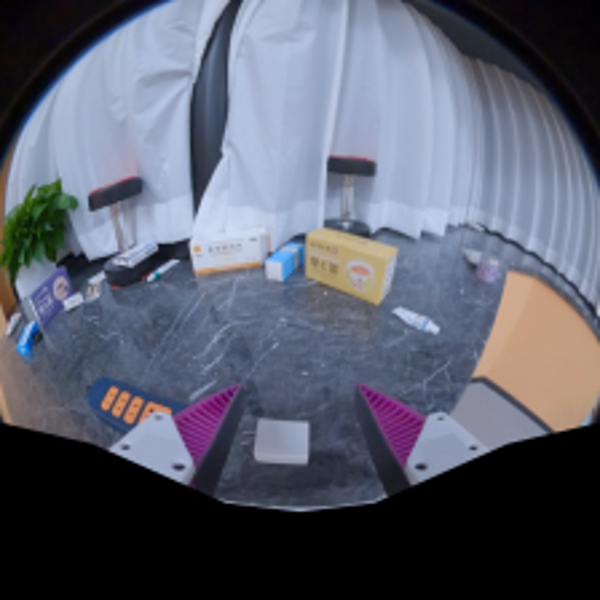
Distance of the spot at (247,287) from camera < 30 centimetres? Write 1 for yes and 0 for no.
0
Distance of the spot at (287,365) from camera < 56 centimetres? Write 1 for yes and 0 for no.
1
Distance of the flat grey plate near (282,443) from camera < 12 centimetres? Write 1 for yes and 0 for no.
0
Distance of the spot at (266,170) from camera < 100 centimetres? Write 1 for yes and 0 for no.
1
Distance of the spot at (266,183) from camera < 27 centimetres? Write 1 for yes and 0 for no.
0
Distance of the spot at (483,328) from camera < 70 centimetres? Write 1 for yes and 0 for no.
1
